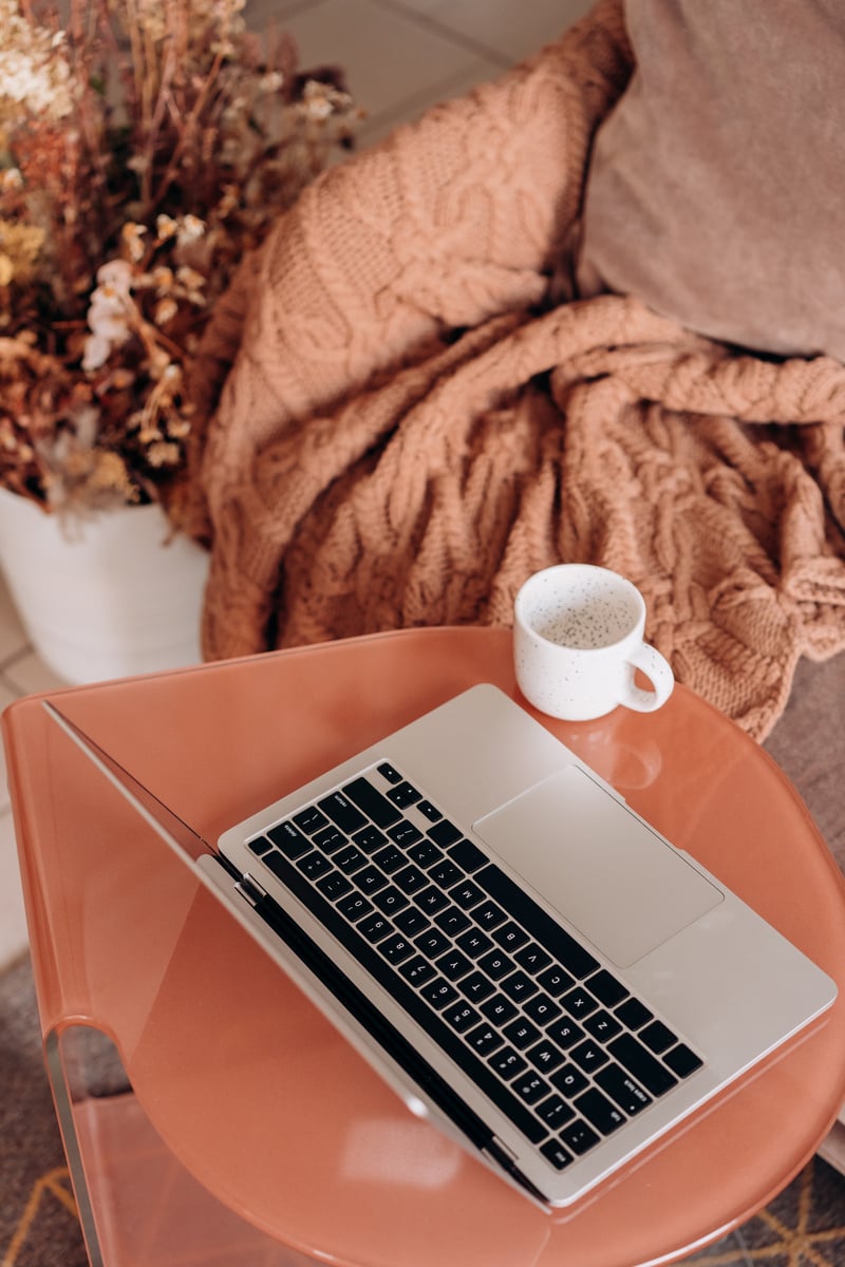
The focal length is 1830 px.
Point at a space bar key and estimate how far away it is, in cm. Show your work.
Position in the image: (536, 921)
Edges: (482, 869), (589, 971)
Span in pixels = √((589 - 482)² + (971 - 869)²) = 148 px
True span ≈ 8.7 cm
Distance = focal length × true span / span in pixels = 1830 × 8.7 / 148 = 107.6 cm
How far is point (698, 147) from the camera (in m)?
1.428
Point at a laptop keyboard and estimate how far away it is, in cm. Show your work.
Position in the image: (476, 963)
Edges: (305, 807), (640, 1111)
Span in pixels = √((640 - 305)² + (1111 - 807)²) = 452 px
True span ≈ 26.0 cm
Distance = focal length × true span / span in pixels = 1830 × 26.0 / 452 = 105.3 cm
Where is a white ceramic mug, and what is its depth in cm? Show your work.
Position in the image: (584, 644)
Edges: (531, 577), (637, 711)
Span in pixels = √((637 - 531)² + (711 - 577)²) = 171 px
True span ≈ 11.1 cm
Distance = focal length × true span / span in pixels = 1830 × 11.1 / 171 = 118.8 cm
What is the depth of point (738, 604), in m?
1.333
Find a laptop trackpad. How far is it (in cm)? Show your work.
Position in the image: (597, 864)
Edges: (508, 804), (686, 925)
Span in pixels = √((686 - 508)² + (925 - 804)²) = 215 px
True span ≈ 13.0 cm
Distance = focal length × true span / span in pixels = 1830 × 13.0 / 215 = 110.7 cm
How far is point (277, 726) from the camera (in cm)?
119.7
